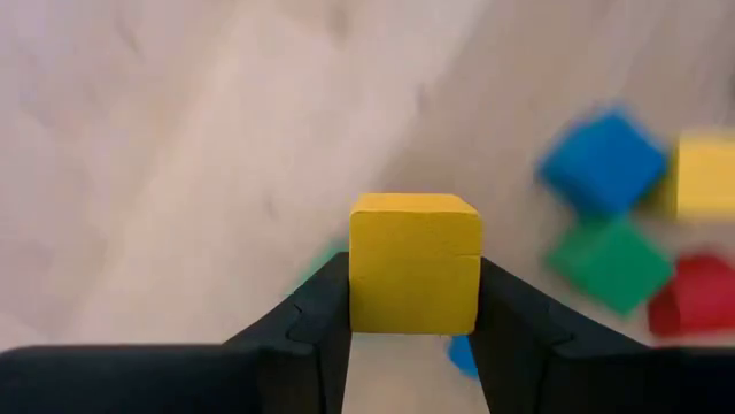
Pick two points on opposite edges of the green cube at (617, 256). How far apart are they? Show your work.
Physical span ≈ 3.0 cm
Opposite edges: (586, 291), (639, 233)
Span in pixels = √((639 − 586)² + (291 − 233)²) = 79 px
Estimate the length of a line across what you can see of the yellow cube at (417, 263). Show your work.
Physical span ≈ 2.9 cm
Opposite edges: (349, 262), (479, 265)
Span in pixels = √((479 − 349)² + (265 − 262)²) = 130 px
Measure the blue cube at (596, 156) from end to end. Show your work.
Physical span ≈ 4.0 cm
Opposite edges: (567, 129), (639, 197)
Span in pixels = √((639 − 567)² + (197 − 129)²) = 99 px
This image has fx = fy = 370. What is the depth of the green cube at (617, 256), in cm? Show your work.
Depth = focal length × physical span / span in pixels = 370 × 3.0 / 79 = 14.1 cm
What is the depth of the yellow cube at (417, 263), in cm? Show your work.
Depth = focal length × physical span / span in pixels = 370 × 2.9 / 130 = 8.3 cm
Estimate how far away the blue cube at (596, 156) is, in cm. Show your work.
Depth = focal length × physical span / span in pixels = 370 × 4.0 / 99 = 14.9 cm
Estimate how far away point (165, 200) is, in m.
0.176
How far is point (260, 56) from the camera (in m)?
0.170
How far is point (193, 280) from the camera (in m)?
0.178
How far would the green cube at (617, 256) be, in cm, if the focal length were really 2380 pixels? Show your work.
Depth = focal length × physical span / span in pixels = 2380 × 3.0 / 79 = 90.4 cm
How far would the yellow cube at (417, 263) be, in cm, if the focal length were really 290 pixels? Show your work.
Depth = focal length × physical span / span in pixels = 290 × 2.9 / 130 = 6.5 cm
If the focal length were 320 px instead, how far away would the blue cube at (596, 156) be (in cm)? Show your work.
Depth = focal length × physical span / span in pixels = 320 × 4.0 / 99 = 12.9 cm
